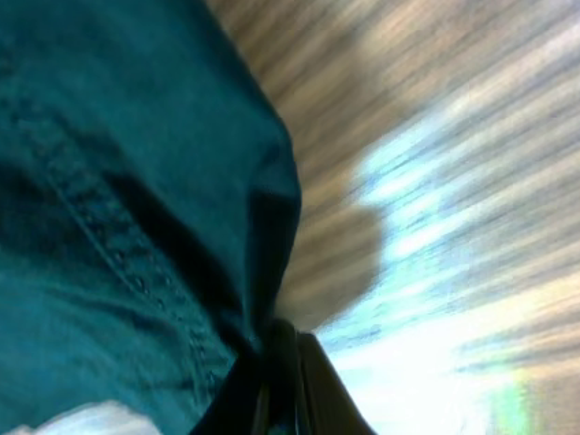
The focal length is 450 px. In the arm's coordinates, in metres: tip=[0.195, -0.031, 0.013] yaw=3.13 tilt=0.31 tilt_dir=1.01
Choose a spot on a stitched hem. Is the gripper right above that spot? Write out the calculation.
Stitched hem: pixel (62, 189)
Going straight down, the gripper lands at: (307, 253)
Error right in the image ≈ -0.064 m
Error up in the image ≈ 0.013 m
Image right, in the arm's axes = (cos(yaw), sin(yaw)) = (cos(3.13), sin(3.13)) = (-1.000, 0.012)
Image up, in the arm's axes = (-sin(yaw), cos(yaw)) = (-0.012, -1.000)
Move = error right × image right + error up × image up = -0.064 × (-1.000, 0.012) + 0.013 × (-0.012, -1.000) = (0.064, -0.014) m
Target = tip + move = (0.195, -0.031) + (0.064, -0.014) = (0.259, -0.045) m
Length of the move = √(0.064² + (-0.014)²) = 0.066 m
Lined up (within 0.02 m)? 0.066 ≥ 0.02, so no
